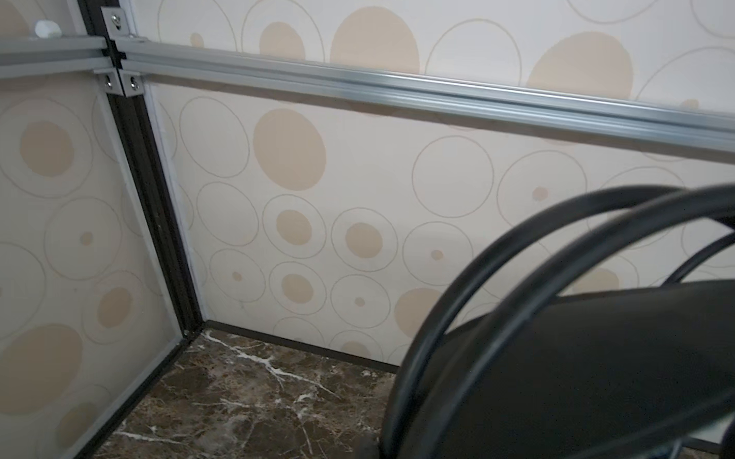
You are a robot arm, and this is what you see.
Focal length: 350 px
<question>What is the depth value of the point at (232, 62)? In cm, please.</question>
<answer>42.3 centimeters</answer>
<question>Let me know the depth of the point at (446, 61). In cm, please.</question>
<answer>39.1 centimeters</answer>
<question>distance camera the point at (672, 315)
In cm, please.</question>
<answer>8.0 centimeters</answer>
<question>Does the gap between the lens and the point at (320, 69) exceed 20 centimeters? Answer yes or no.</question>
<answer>yes</answer>
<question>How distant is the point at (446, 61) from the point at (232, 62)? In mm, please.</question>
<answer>242 millimeters</answer>
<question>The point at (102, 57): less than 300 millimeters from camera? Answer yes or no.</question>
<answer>no</answer>
